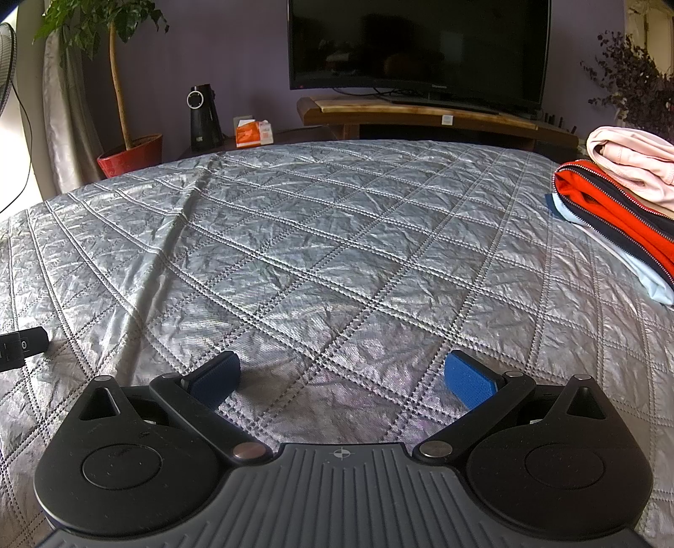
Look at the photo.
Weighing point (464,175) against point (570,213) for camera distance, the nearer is point (570,213).
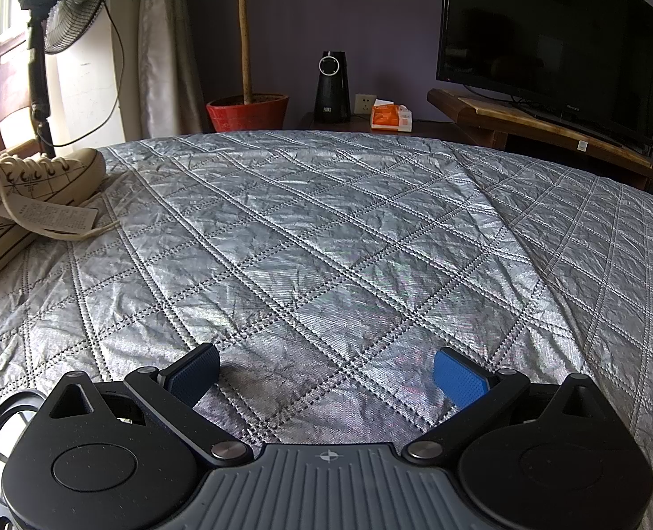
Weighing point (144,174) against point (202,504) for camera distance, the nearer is point (202,504).
